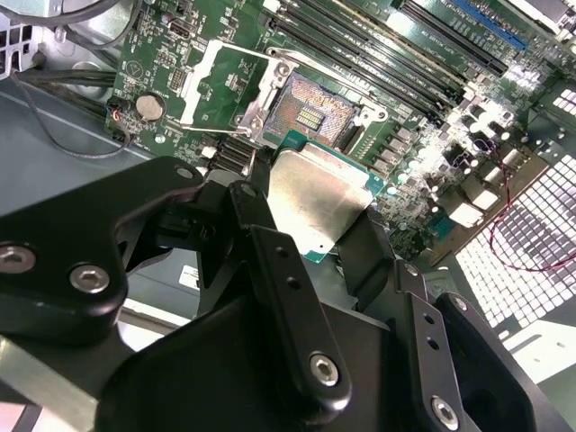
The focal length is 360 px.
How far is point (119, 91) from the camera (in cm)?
27.0
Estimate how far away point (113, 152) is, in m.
0.269
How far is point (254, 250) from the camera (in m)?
0.087
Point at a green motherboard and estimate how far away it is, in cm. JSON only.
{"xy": [400, 85], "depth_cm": 25.8}
